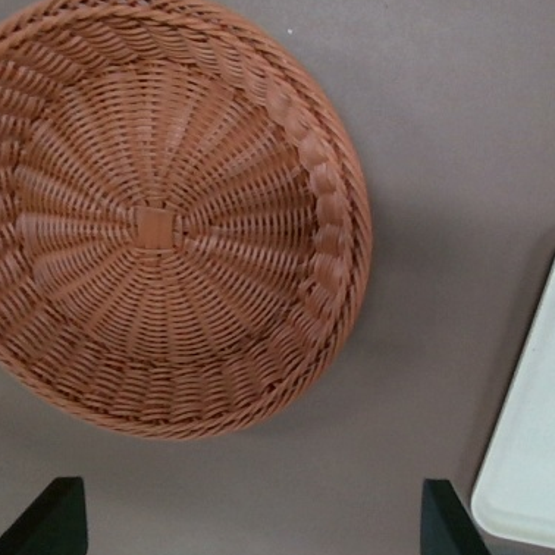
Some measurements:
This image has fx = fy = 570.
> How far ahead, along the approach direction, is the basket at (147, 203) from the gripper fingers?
247 millimetres
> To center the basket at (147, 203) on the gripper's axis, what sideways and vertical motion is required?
left by 92 millimetres, up by 81 millimetres
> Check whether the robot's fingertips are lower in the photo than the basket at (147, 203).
yes
